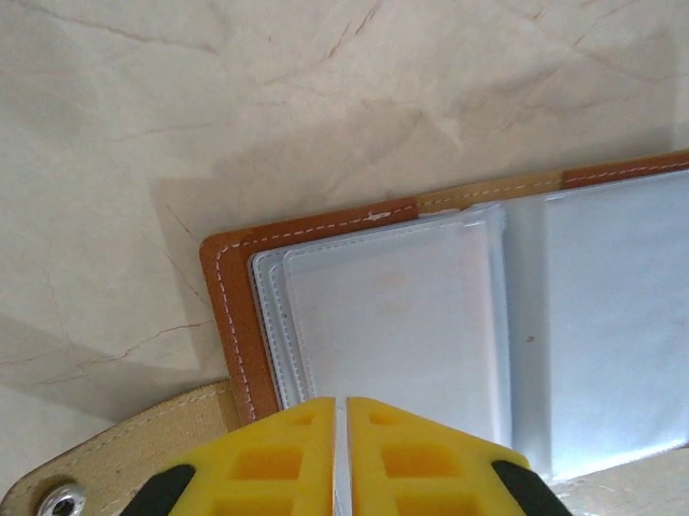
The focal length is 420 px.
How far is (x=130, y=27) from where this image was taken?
0.093 metres

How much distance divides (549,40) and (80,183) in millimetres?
126

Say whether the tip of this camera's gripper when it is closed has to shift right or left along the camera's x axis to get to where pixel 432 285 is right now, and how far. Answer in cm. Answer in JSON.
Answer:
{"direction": "right", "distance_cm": 2.4}

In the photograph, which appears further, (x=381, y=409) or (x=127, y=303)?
(x=127, y=303)

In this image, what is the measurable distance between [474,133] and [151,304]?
0.098 metres

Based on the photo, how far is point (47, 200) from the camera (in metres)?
0.097

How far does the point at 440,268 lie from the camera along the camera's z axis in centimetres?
11.2

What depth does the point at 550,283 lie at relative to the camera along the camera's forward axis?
11.9cm

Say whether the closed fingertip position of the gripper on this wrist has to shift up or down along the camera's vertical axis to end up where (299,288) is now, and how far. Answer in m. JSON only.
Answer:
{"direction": "up", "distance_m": 0.028}

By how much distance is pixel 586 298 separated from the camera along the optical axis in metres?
0.122

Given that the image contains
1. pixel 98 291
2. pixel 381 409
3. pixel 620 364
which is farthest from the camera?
pixel 620 364

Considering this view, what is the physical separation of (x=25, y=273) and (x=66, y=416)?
1.57 inches

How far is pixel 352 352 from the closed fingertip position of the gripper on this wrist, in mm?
24

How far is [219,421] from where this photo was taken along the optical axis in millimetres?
119

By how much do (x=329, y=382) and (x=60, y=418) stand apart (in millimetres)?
72

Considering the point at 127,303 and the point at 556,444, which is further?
the point at 556,444

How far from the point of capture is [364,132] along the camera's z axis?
109mm

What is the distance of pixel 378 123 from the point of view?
11.0cm

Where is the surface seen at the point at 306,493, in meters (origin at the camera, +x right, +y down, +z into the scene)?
(-0.004, 0.031, 0.056)

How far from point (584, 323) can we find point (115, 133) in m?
0.136

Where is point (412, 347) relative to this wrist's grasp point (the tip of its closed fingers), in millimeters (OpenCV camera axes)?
(20, -11, 23)

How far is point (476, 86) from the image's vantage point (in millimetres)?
113

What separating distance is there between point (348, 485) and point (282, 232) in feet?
0.258

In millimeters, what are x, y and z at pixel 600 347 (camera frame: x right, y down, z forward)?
(80, 27, 128)

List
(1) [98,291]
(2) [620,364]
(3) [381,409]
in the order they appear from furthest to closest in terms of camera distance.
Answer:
(2) [620,364], (1) [98,291], (3) [381,409]

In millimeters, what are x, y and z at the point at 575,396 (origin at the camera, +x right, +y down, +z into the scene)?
(74, 43, 130)

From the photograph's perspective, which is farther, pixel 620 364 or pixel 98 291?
pixel 620 364
